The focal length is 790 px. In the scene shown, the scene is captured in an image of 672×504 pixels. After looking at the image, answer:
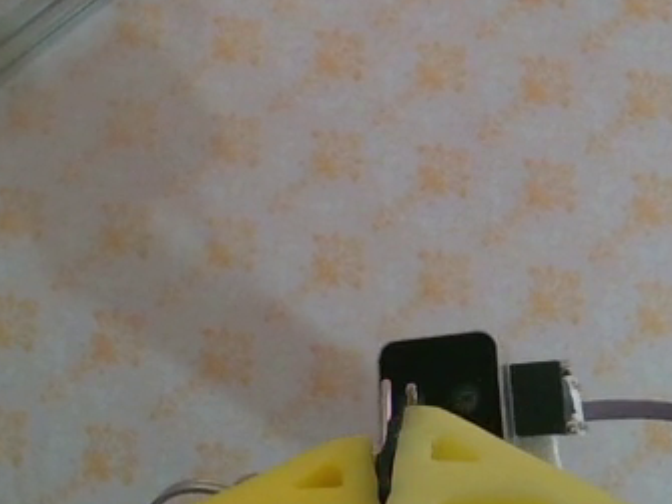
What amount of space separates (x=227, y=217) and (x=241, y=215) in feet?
0.041

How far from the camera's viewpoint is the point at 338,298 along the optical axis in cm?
68.4

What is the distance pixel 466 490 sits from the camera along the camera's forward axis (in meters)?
0.077

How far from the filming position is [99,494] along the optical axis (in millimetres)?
680

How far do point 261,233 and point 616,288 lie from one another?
309 mm

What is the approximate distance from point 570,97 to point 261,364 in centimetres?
35.7

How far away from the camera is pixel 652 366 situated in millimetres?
663

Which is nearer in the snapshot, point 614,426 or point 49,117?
point 614,426

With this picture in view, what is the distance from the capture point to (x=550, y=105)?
68.8cm

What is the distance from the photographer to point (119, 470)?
68.1 centimetres

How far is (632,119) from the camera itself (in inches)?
26.88

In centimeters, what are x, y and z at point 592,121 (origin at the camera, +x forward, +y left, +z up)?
(68.5, -22.9, 11.6)

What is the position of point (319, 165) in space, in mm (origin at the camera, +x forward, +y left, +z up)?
(696, 14, 77)

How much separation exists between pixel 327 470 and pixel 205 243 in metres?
0.622

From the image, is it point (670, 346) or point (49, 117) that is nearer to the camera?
point (670, 346)

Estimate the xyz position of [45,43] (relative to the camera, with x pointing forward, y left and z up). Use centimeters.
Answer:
(71.0, 26.3, 18.9)

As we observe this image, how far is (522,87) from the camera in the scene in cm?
69.2

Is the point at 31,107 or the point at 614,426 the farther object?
the point at 31,107

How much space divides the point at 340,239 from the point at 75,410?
263 mm

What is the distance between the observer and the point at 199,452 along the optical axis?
26.72 inches

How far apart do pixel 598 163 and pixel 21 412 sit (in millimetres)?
538
